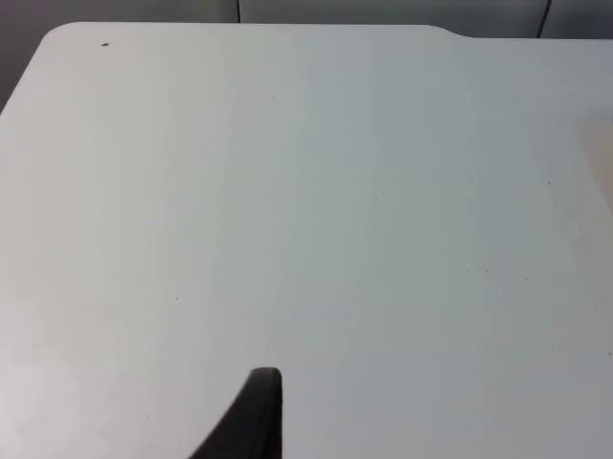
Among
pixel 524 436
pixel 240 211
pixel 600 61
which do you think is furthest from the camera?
pixel 600 61

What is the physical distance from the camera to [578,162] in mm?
588

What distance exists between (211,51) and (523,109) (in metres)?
0.370

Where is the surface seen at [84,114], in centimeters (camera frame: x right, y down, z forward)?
(-24.1, -13.5, 63.3)

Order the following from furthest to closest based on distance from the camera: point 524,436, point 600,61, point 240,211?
point 600,61 → point 240,211 → point 524,436

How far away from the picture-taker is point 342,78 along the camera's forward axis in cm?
68.1

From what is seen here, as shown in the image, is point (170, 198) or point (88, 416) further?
point (170, 198)

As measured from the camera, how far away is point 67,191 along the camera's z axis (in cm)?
55.5

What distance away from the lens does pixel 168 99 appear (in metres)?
0.651

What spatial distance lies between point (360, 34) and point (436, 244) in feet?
1.152

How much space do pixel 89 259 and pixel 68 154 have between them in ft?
0.475

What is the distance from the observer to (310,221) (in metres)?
0.533

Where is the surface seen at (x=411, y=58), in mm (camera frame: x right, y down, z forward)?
(122, -218, 709)

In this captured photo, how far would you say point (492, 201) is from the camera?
552mm

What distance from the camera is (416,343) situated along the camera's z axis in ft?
1.477

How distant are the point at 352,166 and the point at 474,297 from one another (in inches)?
7.17

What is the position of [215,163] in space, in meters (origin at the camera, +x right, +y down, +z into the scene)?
(-0.093, -0.076, 0.583)

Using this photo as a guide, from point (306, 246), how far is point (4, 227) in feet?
0.879

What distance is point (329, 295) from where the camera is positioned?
1.572 ft

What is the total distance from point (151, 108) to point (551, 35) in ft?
1.772

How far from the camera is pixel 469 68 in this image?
69.6 cm

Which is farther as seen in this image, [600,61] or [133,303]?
[600,61]
